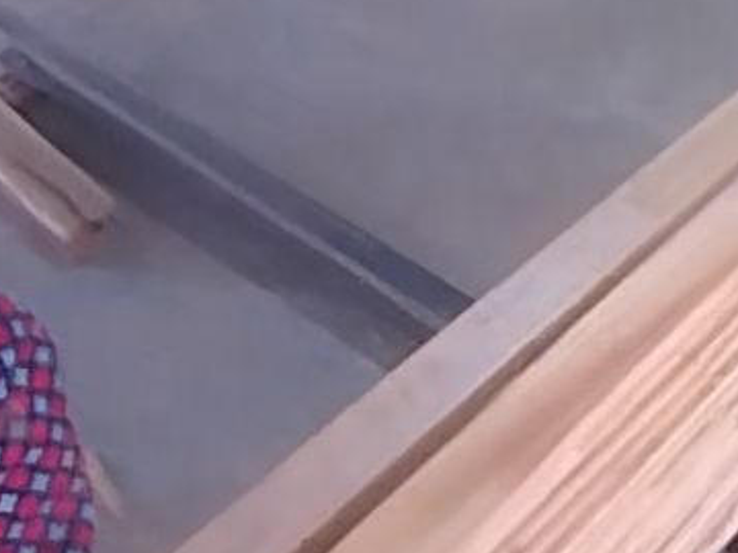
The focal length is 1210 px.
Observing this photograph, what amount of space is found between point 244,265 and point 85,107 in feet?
1.240

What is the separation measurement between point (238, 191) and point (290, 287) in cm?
15.8

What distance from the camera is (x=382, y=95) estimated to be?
5.296 ft

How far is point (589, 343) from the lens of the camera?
729mm

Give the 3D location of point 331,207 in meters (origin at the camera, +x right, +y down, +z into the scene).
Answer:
(-0.043, -0.083, 1.449)

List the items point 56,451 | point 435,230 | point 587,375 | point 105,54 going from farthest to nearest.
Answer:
point 105,54 → point 435,230 → point 587,375 → point 56,451

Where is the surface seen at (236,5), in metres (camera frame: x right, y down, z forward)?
(-0.203, -0.420, 1.873)

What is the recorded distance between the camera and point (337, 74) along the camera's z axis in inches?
65.49

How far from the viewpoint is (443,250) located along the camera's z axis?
1.383m

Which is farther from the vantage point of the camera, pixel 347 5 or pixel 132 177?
pixel 347 5

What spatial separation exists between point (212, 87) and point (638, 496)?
1.029 meters

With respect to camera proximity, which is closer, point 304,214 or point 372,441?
point 372,441

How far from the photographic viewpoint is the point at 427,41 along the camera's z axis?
66.59 inches

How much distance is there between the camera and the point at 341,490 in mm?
702

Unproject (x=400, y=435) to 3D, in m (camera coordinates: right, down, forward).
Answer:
(0.020, 0.092, 0.720)

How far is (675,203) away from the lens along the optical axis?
827 millimetres

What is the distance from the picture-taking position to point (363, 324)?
1359 mm

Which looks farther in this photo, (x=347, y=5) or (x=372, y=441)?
(x=347, y=5)

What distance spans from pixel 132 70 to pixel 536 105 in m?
0.577

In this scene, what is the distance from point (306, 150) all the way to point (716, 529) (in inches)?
29.45

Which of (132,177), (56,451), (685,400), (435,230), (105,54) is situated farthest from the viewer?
(105,54)

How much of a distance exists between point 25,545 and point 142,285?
3.410 feet

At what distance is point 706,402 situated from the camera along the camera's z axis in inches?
32.68
